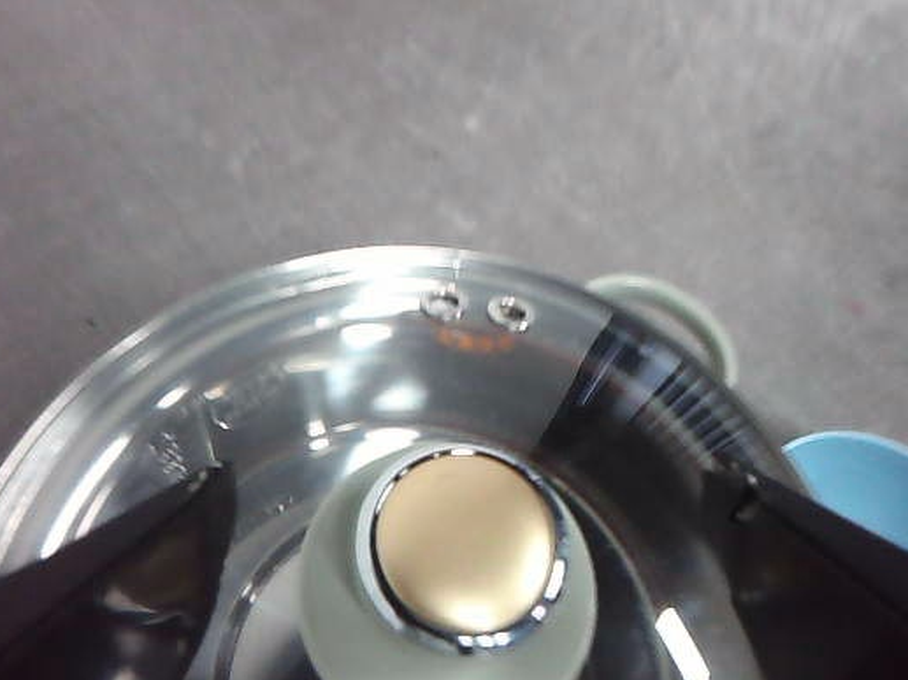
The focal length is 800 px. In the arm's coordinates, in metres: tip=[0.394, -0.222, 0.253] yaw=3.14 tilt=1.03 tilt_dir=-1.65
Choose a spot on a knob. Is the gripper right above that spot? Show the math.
Knob: pixel (468, 550)
Spot straight below the gripper: (446, 584)
Offset right in the picture ≈ 0.005 m
Offset up in the picture ≈ 0.008 m
Picture right, in the arm's axes = (cos(yaw), sin(yaw)) = (cos(3.14), sin(3.14)) = (-1.000, 0.002)
Picture up, in the arm's axes = (-sin(yaw), cos(yaw)) = (-0.002, -1.000)
Move = offset right * picture right + offset up * picture up = 0.005 * (-1.000, 0.002) + 0.008 * (-0.002, -1.000) = (-0.005, -0.008) m
New position = tip + move = (0.394, -0.222) + (-0.005, -0.008) = (0.389, -0.230) m
Length of the move = sqrt((-0.005)^2 + (-0.008)^2) = 0.009 m
Lined up (within 0.02 m)? 0.009 < 0.02, so yes
